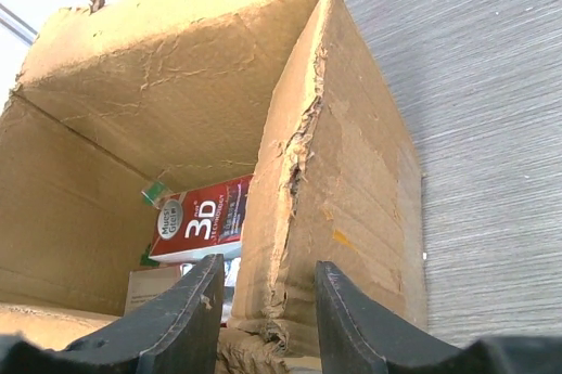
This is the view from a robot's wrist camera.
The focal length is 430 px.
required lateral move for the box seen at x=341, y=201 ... right
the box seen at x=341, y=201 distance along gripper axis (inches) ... 1.4
